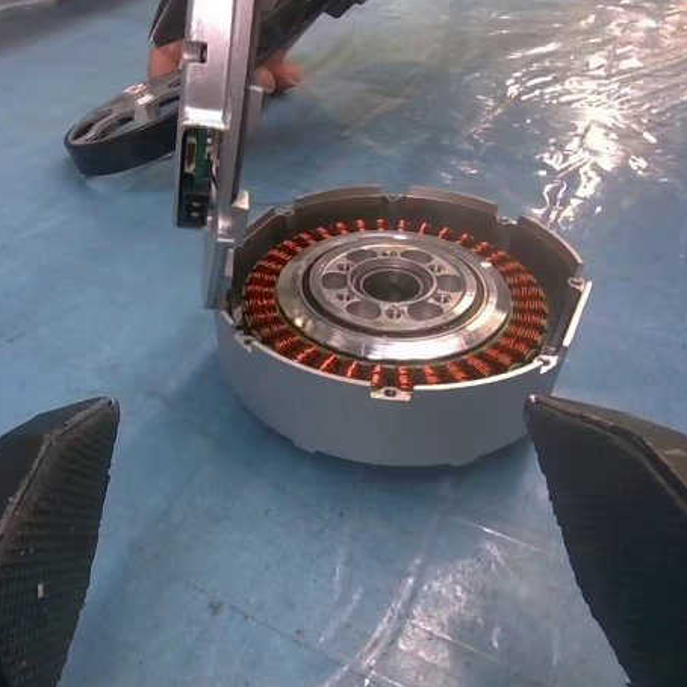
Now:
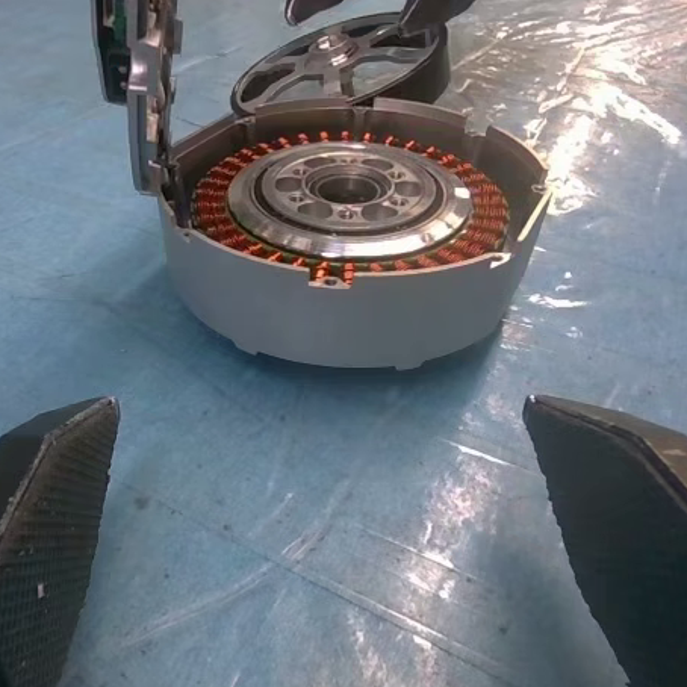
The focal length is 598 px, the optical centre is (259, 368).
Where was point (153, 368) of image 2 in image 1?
[212, 464]
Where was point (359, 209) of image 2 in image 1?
[406, 308]
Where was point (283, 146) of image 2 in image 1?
[323, 236]
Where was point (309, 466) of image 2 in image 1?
[372, 565]
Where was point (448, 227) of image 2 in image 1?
[492, 324]
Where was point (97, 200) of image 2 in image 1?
[140, 283]
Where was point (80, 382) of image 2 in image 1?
[144, 480]
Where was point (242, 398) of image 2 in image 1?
[301, 494]
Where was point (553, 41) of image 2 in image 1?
[563, 99]
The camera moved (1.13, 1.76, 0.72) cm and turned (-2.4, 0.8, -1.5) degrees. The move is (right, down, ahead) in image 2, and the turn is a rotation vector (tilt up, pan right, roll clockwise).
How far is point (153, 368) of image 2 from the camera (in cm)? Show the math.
In image 1: (212, 464)
Lens distortion: small
With the camera's turn undone = (212, 464) rotated by (2.4, -0.8, 1.5) degrees = (202, 437)
Disparity in y = 437 - 368 = 69 px
Pixels from centre = 437 - 368 = 69 px
Depth = (focal length × move down - pixels from centre × move ahead) / disparity = (598 × 1.76 - 69 × 0.72) / 69 = (1052.48 - 49.68) / 69 = 1002.8 / 69 = 14.5 cm
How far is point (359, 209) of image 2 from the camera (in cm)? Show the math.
In image 1: (406, 308)
Lens distortion: small
With the camera's turn undone = (406, 308) rotated by (2.4, -0.8, 1.5) degrees = (400, 287)
Disparity in y = 287 - 209 = 78 px
Pixels from centre = 287 - 368 = -81 px
Depth = (focal length × move down - pixels from centre × move ahead) / disparity = (598 × 1.76 - (-81) × 0.72) / 78 = (1052.48 - (-58.32)) / 78 = 1110.8 / 78 = 14.2 cm
